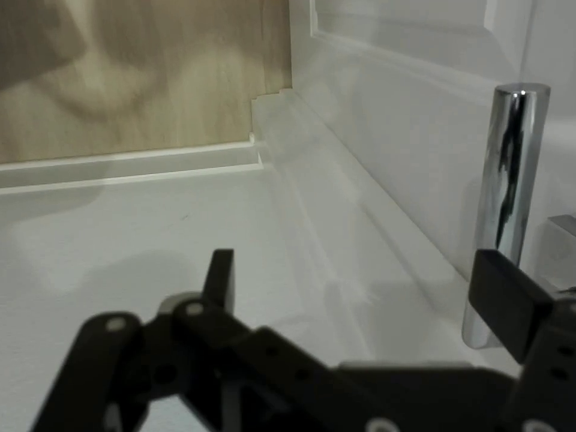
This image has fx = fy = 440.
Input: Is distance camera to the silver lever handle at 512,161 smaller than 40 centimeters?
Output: Yep.
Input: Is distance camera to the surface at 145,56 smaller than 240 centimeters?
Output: Yep.
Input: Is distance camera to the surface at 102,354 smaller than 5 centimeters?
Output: Nope.
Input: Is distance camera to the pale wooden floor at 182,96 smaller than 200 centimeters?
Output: Yep.
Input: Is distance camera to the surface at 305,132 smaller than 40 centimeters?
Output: Nope.
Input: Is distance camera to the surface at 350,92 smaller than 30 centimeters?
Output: Nope.
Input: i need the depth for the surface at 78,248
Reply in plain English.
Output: Roughly 72.0 centimeters.
